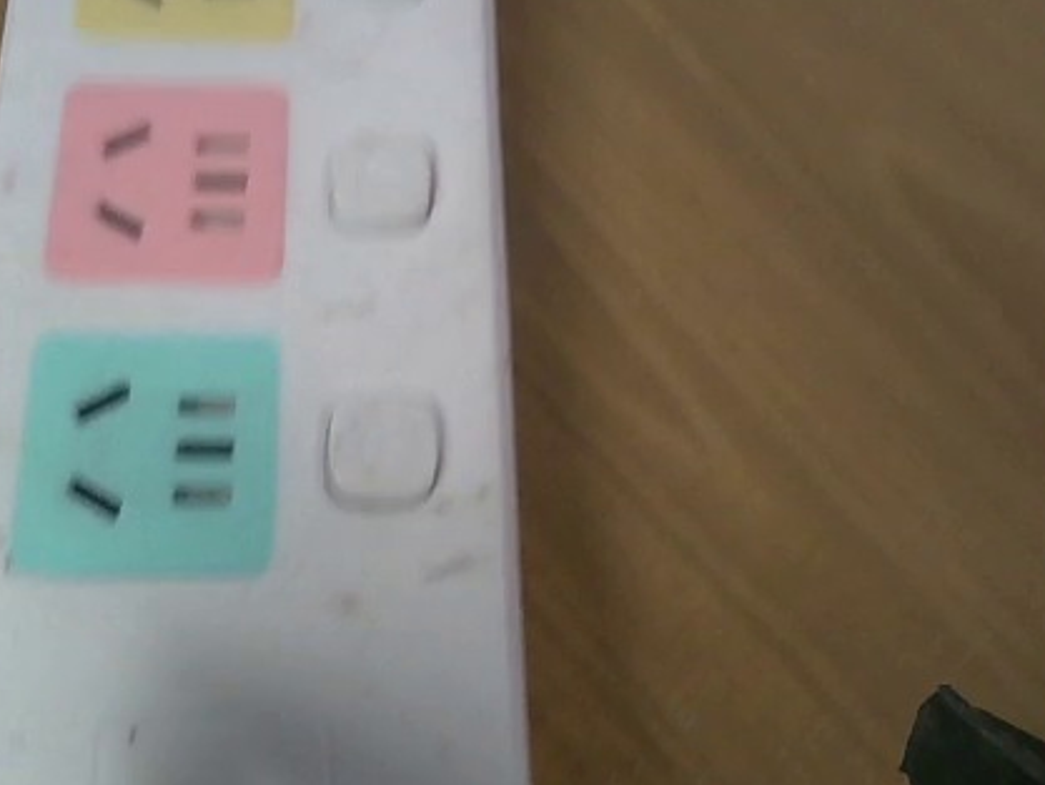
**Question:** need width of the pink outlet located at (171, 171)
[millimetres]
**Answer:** My estimate is 33 mm.

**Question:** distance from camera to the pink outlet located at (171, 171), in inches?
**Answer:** Maybe 5.7 in.

